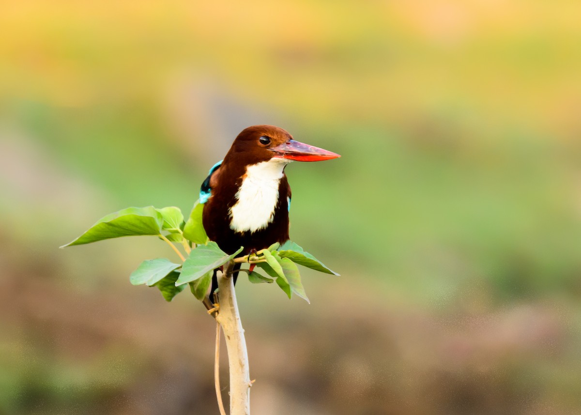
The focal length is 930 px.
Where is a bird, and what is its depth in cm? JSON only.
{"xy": [252, 191], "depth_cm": 82.1}
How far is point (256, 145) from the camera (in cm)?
81.4
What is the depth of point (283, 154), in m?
0.805
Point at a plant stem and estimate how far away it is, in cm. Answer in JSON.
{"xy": [233, 345], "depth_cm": 75.9}
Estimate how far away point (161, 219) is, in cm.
76.1
